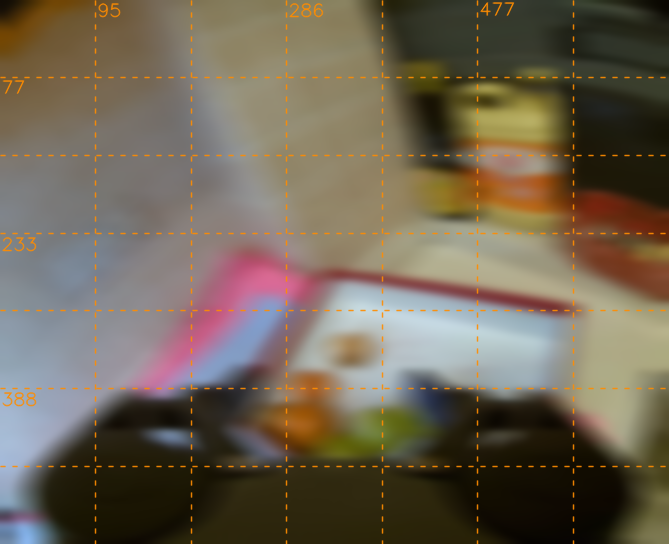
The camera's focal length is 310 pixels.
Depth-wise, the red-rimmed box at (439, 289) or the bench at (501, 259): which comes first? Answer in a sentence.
Of the red-rimmed box at (439, 289) and the bench at (501, 259), the lower depth value goes to the red-rimmed box.
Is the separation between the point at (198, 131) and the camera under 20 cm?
no
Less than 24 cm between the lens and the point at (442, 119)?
no
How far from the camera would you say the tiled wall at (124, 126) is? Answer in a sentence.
The tiled wall at (124, 126) is at a depth of 35.3 cm.
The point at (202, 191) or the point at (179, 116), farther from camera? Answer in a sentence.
Checking the point at (202, 191) against the point at (179, 116), the farther from the camera turns out to be the point at (202, 191).
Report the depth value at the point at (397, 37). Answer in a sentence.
The scene depth at the point at (397, 37) is 35.8 cm.
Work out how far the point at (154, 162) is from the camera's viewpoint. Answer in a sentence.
The point at (154, 162) lies at roughly 40.9 cm from the camera.
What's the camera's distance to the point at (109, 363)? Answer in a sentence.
The point at (109, 363) has a depth from the camera of 46.1 cm.
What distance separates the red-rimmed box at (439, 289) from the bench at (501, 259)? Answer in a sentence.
From the red-rimmed box at (439, 289) to the bench at (501, 259) it is 20.9 cm.
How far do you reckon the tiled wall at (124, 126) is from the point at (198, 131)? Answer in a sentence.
distance from the tiled wall at (124, 126) to the point at (198, 131) is roughly 12.9 cm
